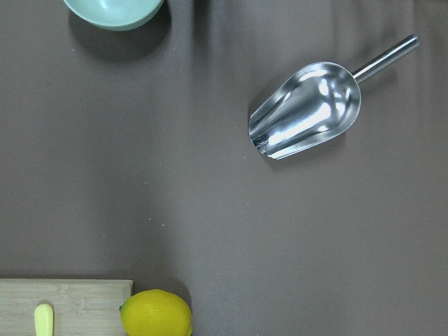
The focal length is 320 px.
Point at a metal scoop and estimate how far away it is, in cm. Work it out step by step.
Pixel: (316, 104)
Opposite edges: (311, 63), (357, 115)
Size in pixels = √((357 - 311)² + (115 - 63)²) = 69 px
True size ≈ 8.9 cm
Distance = focal length × true size / size in pixels = 320 × 8.9 / 69 = 41.3 cm
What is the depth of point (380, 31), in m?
0.456
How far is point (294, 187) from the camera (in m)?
0.446
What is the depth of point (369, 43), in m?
0.455
